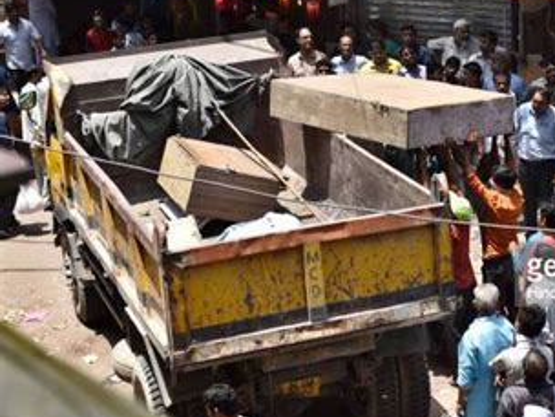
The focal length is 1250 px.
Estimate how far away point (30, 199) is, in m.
11.23
